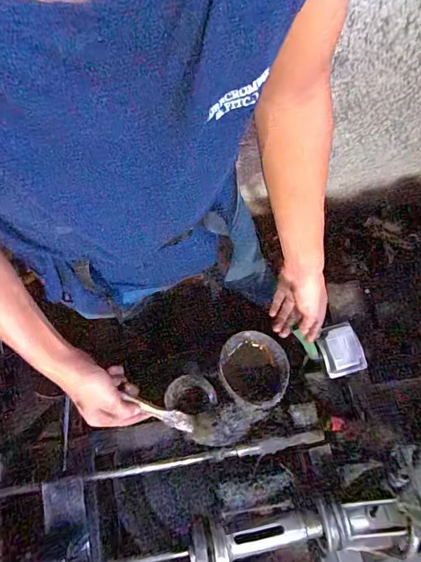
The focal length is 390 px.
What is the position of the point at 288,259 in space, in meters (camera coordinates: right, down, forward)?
(0.106, -0.030, 0.540)

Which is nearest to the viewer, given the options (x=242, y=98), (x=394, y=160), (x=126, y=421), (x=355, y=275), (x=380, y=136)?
(x=242, y=98)

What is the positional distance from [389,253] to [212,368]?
0.951 meters

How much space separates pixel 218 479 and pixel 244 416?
0.322 ft

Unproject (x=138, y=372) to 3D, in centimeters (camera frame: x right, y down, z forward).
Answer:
(-12.5, 15.8, 68.1)

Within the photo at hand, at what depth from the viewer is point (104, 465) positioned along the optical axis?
2.138 ft

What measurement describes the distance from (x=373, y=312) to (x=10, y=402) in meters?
1.109

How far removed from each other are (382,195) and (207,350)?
0.989 m

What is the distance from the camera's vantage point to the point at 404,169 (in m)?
1.242

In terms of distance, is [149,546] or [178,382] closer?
[149,546]

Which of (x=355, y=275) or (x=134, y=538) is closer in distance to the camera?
(x=134, y=538)

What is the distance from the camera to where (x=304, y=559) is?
0.657 metres

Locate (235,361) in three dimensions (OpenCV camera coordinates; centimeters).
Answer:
(4.3, 13.6, 67.3)

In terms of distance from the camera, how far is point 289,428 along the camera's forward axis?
620mm

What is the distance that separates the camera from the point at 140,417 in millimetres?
525

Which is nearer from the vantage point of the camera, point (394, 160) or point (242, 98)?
point (242, 98)

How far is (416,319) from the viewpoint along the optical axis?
4.285ft

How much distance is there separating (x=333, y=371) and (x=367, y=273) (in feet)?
2.559

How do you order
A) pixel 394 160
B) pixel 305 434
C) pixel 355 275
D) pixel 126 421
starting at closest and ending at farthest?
1. pixel 126 421
2. pixel 305 434
3. pixel 394 160
4. pixel 355 275

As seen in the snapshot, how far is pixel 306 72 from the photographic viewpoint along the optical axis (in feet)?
1.143

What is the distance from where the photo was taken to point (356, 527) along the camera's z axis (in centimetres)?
52.8

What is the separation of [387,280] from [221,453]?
998 millimetres

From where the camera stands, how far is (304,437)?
0.613 meters
